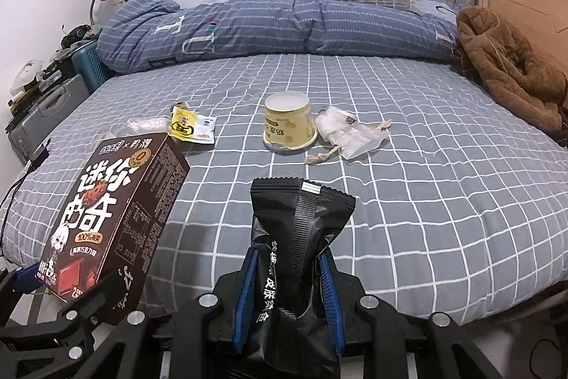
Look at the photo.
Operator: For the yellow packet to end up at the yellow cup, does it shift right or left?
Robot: right
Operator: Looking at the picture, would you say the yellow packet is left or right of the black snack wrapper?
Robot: left
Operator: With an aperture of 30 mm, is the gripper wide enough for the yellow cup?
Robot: No.
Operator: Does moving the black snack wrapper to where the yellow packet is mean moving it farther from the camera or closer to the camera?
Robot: farther
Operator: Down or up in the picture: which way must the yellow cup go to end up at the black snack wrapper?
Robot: down
